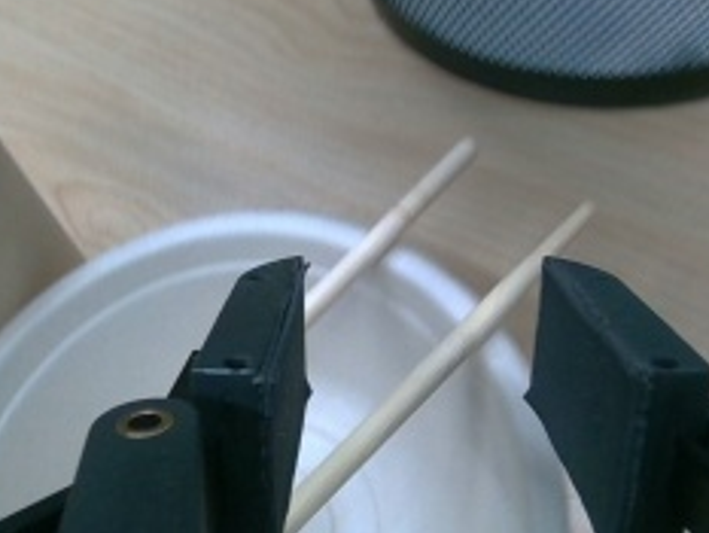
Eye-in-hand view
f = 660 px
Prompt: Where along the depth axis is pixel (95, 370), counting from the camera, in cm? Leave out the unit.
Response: 17.6

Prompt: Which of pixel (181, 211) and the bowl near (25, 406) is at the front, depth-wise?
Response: bowl near (25, 406)

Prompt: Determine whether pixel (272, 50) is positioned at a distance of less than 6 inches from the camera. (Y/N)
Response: N

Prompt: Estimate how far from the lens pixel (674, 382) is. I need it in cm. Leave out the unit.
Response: 7.0

